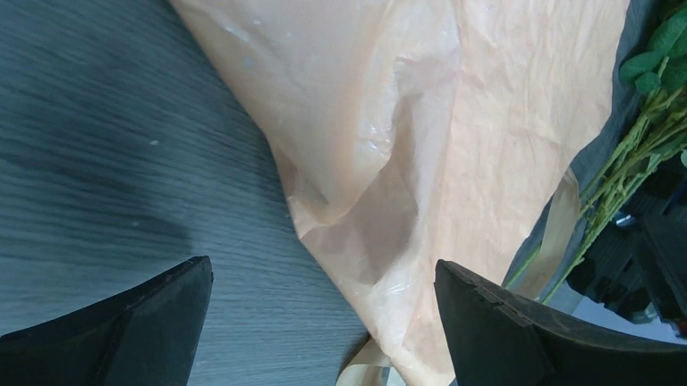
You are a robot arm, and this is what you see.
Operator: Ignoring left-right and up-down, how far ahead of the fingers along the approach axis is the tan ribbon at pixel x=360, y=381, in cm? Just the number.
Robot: 1.1
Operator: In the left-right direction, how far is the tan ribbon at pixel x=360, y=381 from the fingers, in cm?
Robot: right: 2.9
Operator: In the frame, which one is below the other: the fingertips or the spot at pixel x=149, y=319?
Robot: the spot at pixel x=149, y=319
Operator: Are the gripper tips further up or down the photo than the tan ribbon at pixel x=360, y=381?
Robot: up
